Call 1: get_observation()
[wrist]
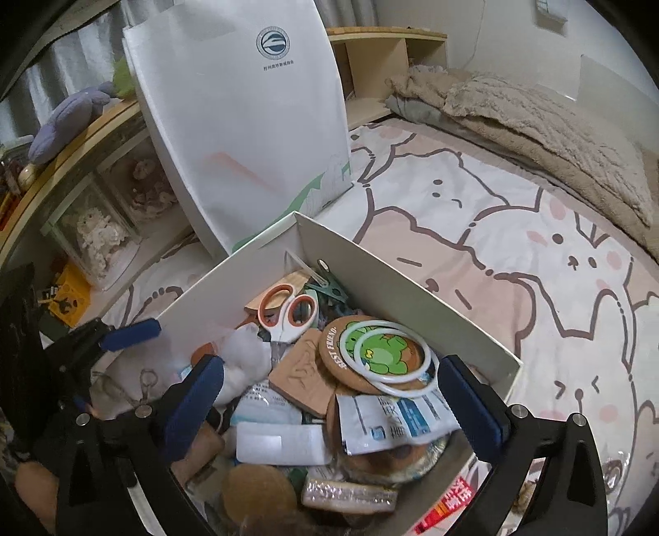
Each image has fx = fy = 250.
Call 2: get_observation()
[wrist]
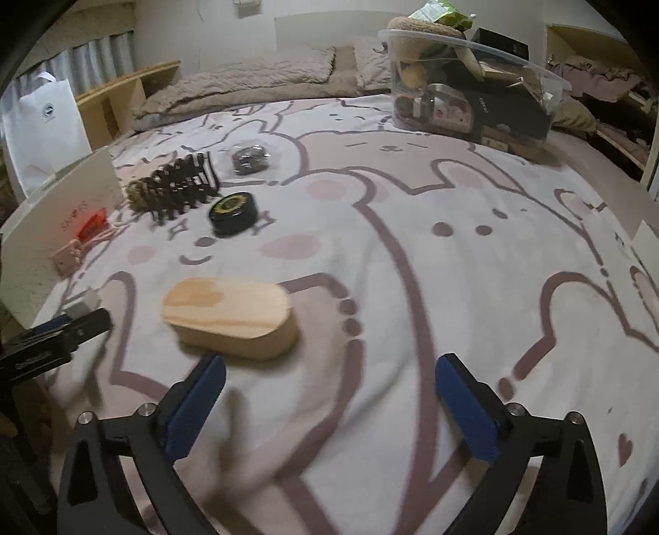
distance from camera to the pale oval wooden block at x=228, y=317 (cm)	13
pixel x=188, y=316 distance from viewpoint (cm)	13
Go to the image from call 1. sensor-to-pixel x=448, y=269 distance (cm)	33
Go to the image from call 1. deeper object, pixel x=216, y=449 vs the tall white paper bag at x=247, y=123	tall white paper bag at x=247, y=123
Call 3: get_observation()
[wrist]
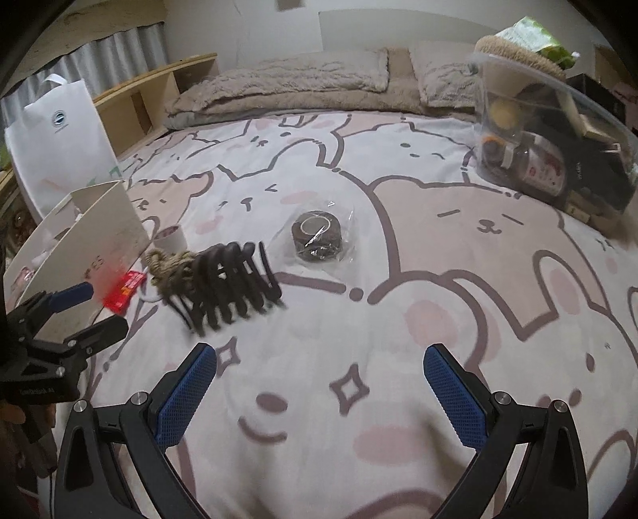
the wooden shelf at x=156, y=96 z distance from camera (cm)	70
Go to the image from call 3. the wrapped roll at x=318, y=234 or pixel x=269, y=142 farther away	pixel x=269, y=142
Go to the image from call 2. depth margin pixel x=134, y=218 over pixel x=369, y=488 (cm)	18
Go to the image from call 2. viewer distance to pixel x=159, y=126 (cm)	70
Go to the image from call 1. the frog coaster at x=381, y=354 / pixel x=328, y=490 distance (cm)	13
